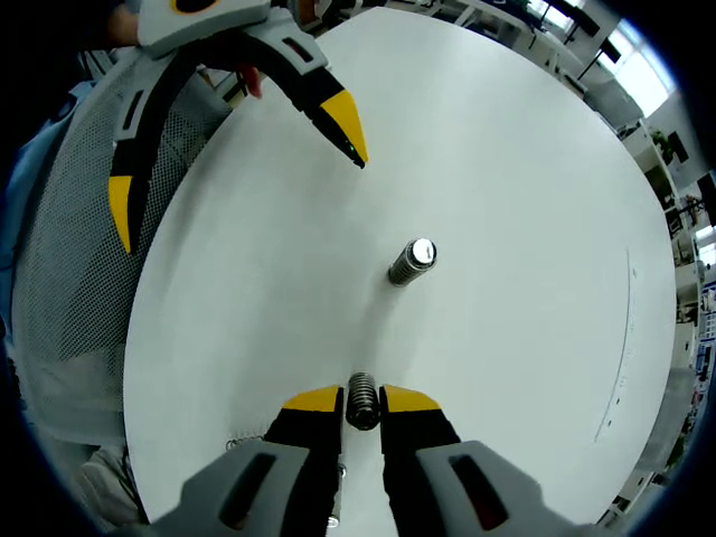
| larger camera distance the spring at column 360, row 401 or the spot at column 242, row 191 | spot at column 242, row 191 |
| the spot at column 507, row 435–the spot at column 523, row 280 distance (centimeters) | 14.3 |
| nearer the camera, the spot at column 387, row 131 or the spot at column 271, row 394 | spot at column 271, row 394 |
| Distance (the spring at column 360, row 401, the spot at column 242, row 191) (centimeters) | 18.1 |
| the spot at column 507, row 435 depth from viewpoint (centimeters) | 14.6 |
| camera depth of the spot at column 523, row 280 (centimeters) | 17.1 |
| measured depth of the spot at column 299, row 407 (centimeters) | 7.9 |
